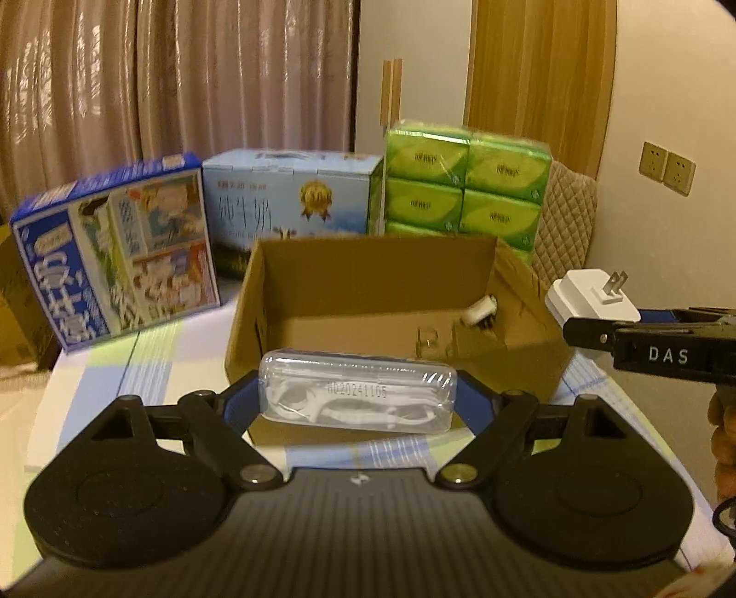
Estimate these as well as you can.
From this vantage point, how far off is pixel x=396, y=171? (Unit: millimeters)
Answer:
I'd estimate 526 mm.
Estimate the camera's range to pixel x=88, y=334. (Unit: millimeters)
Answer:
The depth is 376 mm.
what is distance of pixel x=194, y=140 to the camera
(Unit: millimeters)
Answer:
About 1144 mm from the camera.
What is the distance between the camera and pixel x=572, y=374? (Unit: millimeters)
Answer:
Pixel x=572, y=374 sits about 403 mm away.
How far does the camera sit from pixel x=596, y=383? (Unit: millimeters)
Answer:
386 mm, roughly.
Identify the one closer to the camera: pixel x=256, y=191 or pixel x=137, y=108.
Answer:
Pixel x=256, y=191 is closer to the camera.
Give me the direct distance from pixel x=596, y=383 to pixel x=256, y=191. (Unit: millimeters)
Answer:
roughly 552 mm
